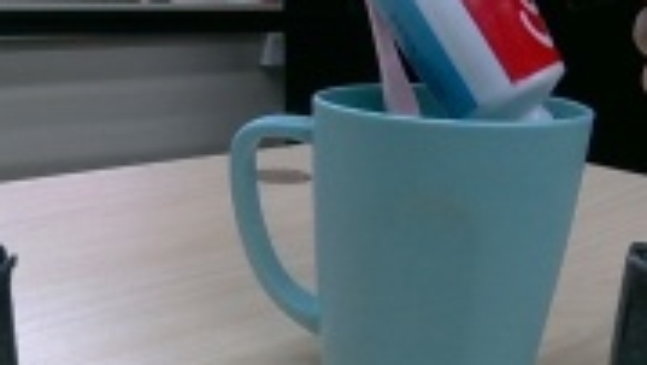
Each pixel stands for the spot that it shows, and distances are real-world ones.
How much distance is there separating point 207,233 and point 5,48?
1223 mm

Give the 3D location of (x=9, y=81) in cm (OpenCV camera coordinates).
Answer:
(-62.3, -20.0, 150.9)

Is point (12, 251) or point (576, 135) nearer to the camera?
point (576, 135)

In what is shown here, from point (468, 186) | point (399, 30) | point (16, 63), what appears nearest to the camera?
point (468, 186)

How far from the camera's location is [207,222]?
0.459 meters

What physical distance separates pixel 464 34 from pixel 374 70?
1.371m

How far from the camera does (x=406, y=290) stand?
9.46 inches

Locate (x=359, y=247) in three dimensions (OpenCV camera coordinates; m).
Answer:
(0.010, 0.020, 0.244)

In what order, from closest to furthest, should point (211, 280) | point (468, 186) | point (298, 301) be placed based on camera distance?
1. point (468, 186)
2. point (298, 301)
3. point (211, 280)

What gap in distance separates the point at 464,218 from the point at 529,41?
0.057 metres

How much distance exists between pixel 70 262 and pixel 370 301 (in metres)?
0.193

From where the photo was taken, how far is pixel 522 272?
241 millimetres

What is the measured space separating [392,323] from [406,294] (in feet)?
0.038

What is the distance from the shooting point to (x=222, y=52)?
184.9 cm

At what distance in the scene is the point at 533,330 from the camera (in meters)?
0.257

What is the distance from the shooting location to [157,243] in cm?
41.5

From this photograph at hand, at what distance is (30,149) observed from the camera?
157.2 cm

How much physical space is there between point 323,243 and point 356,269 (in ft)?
0.058

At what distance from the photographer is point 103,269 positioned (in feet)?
1.228

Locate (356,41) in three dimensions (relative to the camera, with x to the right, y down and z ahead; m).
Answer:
(0.057, -0.271, 1.566)

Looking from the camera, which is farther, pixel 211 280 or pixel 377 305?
pixel 211 280

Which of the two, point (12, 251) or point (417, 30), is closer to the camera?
point (417, 30)

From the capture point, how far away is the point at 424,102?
295mm
